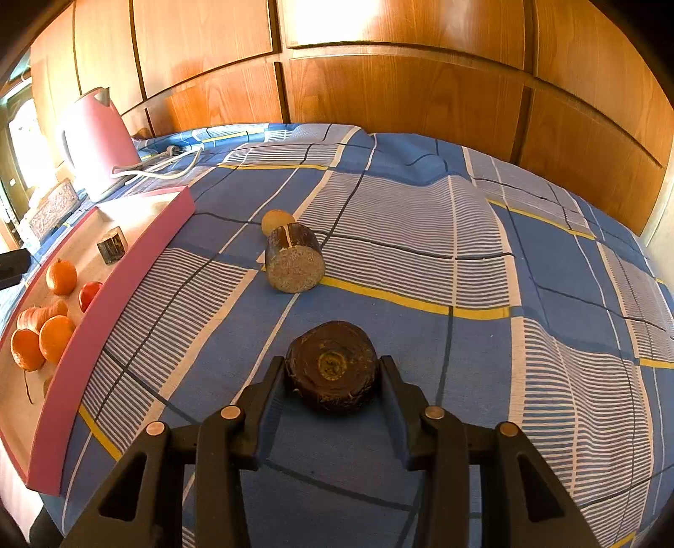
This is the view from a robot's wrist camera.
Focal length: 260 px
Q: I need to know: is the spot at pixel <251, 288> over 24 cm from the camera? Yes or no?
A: no
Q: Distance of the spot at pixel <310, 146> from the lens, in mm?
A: about 287 mm
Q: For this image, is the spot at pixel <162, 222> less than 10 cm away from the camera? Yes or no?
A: no
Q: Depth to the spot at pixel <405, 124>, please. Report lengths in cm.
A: about 32.5 cm
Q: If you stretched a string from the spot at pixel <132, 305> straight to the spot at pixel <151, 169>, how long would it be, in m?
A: about 0.387 m
